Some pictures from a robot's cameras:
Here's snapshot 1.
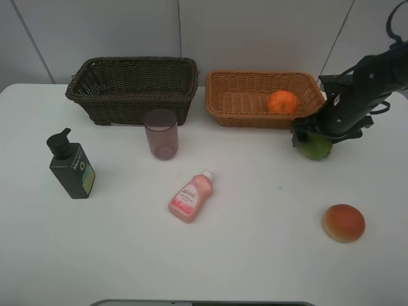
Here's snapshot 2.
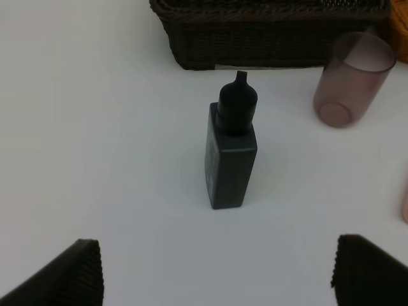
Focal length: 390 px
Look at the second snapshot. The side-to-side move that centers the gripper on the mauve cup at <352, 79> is 0.157m right.
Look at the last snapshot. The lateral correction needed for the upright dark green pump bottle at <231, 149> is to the right.
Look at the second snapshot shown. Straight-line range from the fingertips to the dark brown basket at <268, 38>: 0.420m.
